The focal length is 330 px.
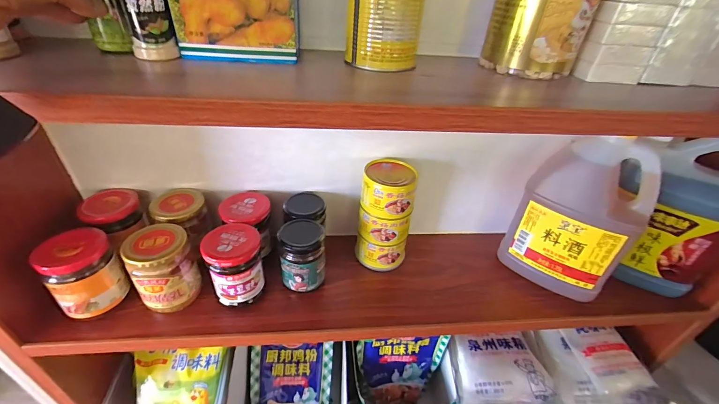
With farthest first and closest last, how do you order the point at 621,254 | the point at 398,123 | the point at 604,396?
the point at 604,396 → the point at 621,254 → the point at 398,123

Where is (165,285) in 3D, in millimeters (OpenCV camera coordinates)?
(-217, 93, 369)

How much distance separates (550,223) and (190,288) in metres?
0.452

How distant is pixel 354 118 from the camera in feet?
0.780

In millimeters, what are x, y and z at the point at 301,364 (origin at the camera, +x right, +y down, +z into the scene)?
(-97, 270, 550)

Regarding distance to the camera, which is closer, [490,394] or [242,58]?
[242,58]

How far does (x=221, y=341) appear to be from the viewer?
41.5 cm

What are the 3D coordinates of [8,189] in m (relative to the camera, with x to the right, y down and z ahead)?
(-0.354, -0.013, 0.333)

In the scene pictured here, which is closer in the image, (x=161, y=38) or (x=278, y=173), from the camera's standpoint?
(x=161, y=38)

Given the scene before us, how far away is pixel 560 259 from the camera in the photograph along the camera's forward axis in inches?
16.89

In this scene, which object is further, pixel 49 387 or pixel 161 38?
pixel 49 387

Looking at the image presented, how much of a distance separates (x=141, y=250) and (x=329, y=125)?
0.275 metres

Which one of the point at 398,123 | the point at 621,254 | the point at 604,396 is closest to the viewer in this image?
the point at 398,123

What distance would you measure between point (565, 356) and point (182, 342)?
0.559 meters

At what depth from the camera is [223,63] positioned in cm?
31.1

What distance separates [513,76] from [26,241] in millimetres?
543

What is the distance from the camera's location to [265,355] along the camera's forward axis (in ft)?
1.806

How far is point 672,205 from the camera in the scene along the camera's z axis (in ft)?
1.286

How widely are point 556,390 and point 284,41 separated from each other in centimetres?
60.1

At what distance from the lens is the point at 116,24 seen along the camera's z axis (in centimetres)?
29.3

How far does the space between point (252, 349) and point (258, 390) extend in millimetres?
62

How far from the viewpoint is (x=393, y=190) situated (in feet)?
1.326

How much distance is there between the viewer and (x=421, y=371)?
1.793 feet
